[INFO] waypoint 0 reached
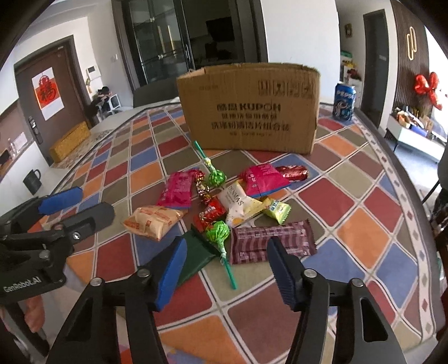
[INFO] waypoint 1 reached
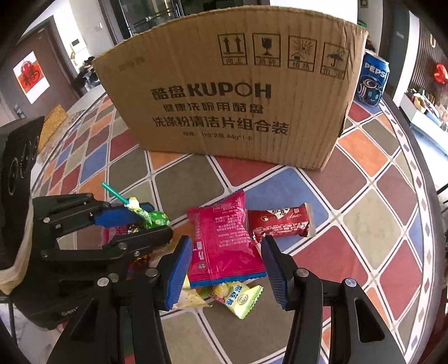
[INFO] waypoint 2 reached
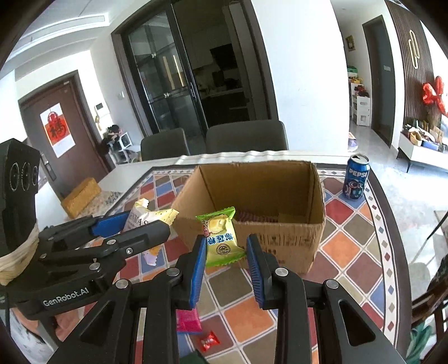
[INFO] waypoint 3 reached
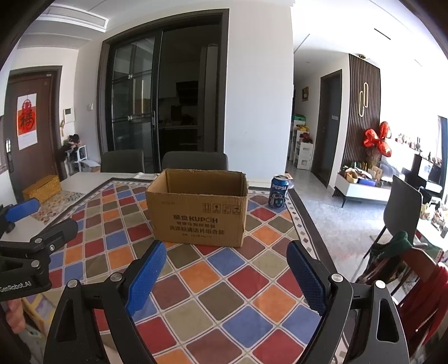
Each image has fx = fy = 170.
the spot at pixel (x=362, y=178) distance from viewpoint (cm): 182.1
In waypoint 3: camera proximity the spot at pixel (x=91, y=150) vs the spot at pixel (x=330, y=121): spot at pixel (x=91, y=150)
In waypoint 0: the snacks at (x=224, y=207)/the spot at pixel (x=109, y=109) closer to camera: snacks at (x=224, y=207)
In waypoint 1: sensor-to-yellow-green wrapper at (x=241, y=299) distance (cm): 10.9
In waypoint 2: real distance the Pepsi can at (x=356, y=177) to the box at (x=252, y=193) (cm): 25.8
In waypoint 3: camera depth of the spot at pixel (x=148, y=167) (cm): 185.1
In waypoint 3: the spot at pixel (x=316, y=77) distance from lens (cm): 271.8
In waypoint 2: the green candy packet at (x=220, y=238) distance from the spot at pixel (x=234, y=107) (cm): 347.0
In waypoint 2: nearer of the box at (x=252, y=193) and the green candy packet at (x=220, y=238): green candy packet
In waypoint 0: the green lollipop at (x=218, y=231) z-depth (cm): 17.9
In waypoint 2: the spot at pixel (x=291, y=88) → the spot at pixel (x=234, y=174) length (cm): 112.7
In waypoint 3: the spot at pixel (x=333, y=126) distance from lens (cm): 253.3
